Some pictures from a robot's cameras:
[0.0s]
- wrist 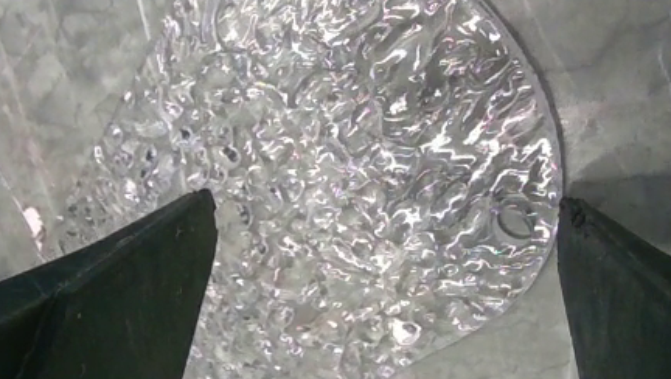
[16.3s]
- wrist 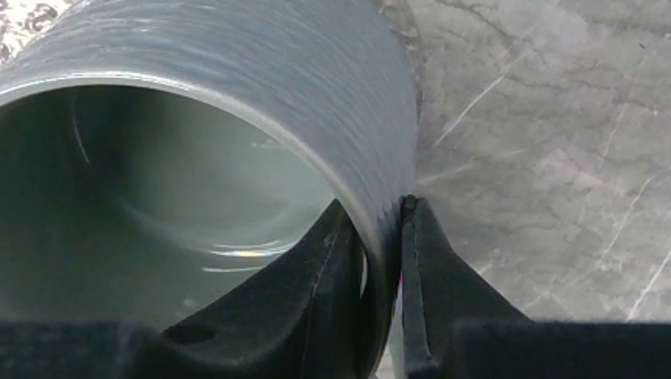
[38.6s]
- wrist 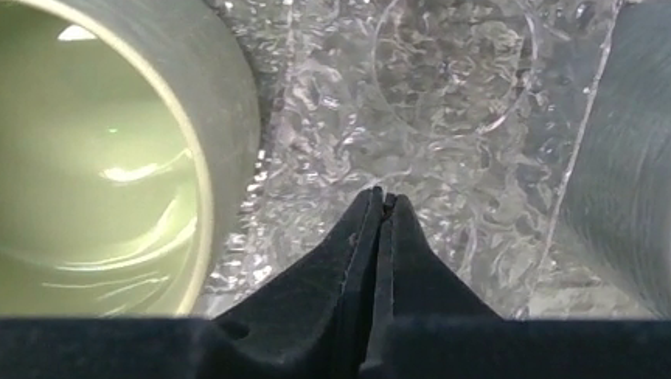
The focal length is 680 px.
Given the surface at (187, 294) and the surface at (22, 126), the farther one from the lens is the surface at (22, 126).
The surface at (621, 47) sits 8 inches from the camera.
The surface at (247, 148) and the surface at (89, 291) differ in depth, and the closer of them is the surface at (247, 148).
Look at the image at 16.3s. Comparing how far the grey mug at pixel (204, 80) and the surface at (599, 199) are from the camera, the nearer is the grey mug at pixel (204, 80).
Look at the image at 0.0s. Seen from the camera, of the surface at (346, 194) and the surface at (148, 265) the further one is the surface at (346, 194).
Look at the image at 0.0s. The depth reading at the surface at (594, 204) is 6 inches.
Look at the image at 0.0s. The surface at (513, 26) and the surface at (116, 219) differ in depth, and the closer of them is the surface at (513, 26).
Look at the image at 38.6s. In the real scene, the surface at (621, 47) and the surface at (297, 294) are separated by 6 inches, point to point.
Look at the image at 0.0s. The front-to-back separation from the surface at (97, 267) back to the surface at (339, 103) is 3 inches.
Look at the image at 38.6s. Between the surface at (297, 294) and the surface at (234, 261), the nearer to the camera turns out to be the surface at (297, 294).
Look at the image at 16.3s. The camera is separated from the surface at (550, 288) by 10 inches.
